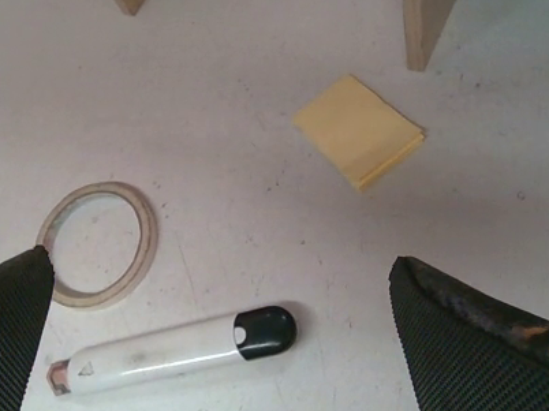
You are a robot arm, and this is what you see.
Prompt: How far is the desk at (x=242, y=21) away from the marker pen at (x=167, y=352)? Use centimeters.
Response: 26.1 centimeters

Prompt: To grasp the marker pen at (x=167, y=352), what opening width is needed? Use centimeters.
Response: 2.8 centimeters

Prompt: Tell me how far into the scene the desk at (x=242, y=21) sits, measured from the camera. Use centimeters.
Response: 42.7 centimeters

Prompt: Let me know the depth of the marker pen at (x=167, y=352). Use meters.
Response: 0.317 meters

